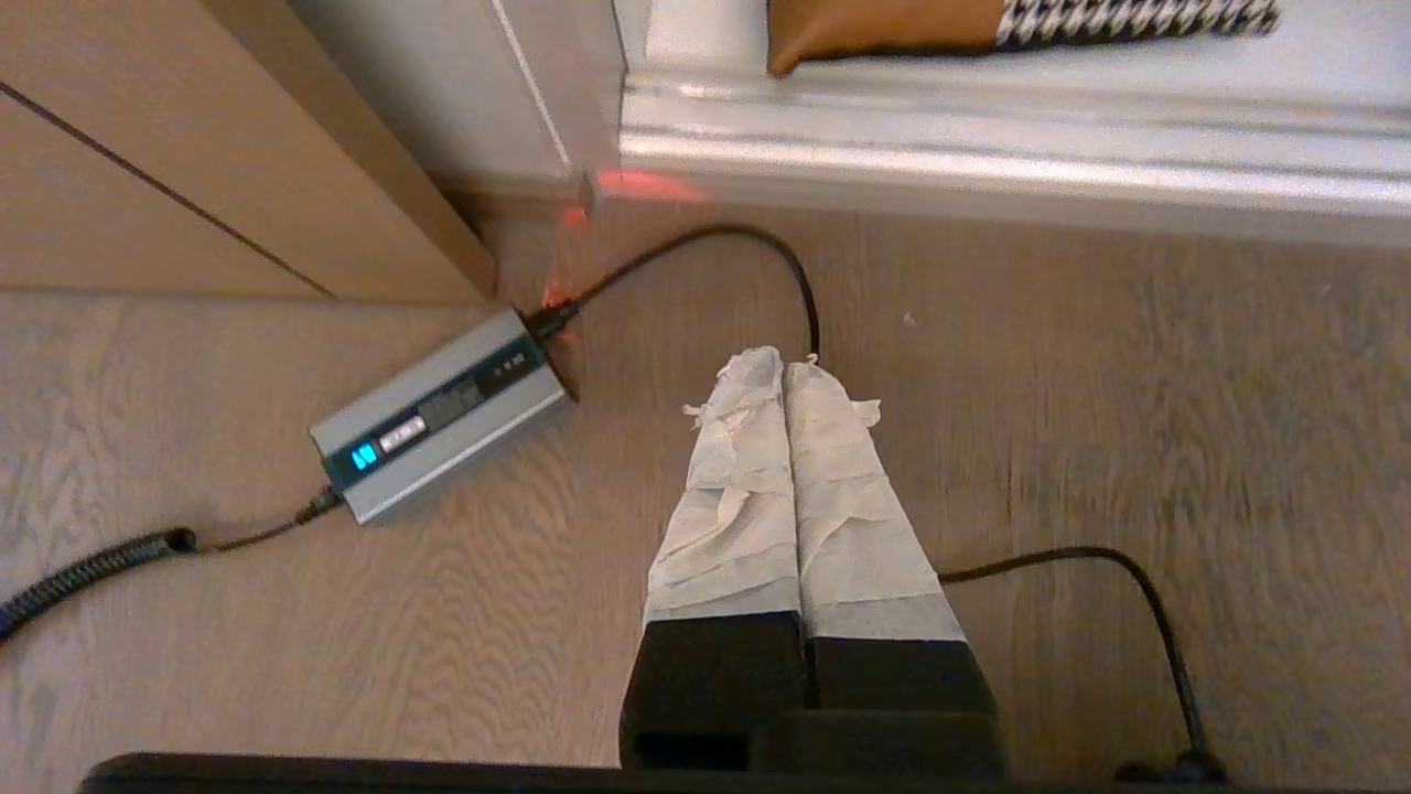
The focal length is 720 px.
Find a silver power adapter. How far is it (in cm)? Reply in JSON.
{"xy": [423, 426], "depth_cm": 63.1}
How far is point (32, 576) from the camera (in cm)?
68.1
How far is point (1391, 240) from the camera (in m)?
0.681
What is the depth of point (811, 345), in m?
0.687
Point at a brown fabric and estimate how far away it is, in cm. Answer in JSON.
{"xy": [874, 34], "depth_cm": 57.7}
